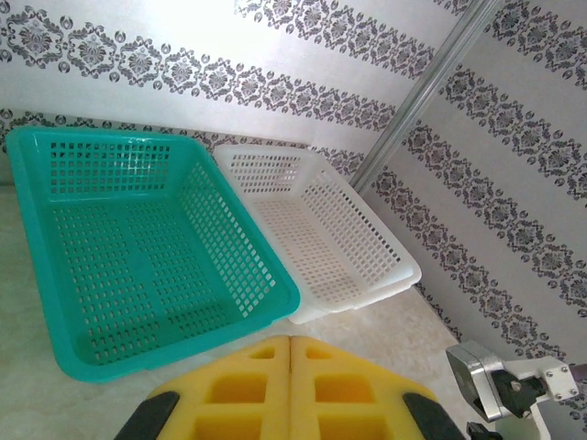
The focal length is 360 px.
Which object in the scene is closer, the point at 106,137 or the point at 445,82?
the point at 106,137

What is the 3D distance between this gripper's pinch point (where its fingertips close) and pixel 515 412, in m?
0.209

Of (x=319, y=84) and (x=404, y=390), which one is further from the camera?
(x=319, y=84)

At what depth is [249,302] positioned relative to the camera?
49.1 cm

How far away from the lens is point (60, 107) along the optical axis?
1.605 feet

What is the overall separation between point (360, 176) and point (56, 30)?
0.692 metres

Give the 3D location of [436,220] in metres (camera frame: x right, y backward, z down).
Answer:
(0.329, -0.797, -0.006)

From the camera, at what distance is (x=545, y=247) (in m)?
0.633

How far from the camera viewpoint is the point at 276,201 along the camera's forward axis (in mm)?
751

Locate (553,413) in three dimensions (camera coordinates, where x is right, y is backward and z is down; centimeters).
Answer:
(47.0, -63.1, 33.7)

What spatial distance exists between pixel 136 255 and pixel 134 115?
0.701ft

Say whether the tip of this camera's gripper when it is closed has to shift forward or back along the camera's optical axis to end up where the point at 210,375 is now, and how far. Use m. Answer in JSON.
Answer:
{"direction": "back", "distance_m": 0.023}

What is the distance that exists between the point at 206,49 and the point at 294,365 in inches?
21.49

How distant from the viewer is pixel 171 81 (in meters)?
0.535

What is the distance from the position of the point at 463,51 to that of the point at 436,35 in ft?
0.225

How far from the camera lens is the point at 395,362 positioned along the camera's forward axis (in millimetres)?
580

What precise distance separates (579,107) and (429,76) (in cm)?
28.0

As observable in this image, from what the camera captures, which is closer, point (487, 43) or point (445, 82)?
point (487, 43)

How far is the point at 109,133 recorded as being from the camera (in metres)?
0.512

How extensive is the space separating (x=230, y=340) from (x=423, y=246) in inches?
23.29

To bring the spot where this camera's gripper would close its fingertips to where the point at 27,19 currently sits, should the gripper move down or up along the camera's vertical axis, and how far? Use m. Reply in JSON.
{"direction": "up", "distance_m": 0.265}

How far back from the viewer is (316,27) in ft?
1.911

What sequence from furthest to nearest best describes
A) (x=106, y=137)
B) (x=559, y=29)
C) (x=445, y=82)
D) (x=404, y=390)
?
(x=445, y=82) > (x=559, y=29) > (x=106, y=137) > (x=404, y=390)

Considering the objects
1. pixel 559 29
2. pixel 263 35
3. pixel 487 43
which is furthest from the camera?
pixel 487 43

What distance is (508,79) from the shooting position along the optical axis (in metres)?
0.665

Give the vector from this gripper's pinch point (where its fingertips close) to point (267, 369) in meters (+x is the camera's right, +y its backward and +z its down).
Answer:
(-0.005, 0.021, -0.004)

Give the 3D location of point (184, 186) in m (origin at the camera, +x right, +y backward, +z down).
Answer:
(-0.171, -0.602, -0.061)
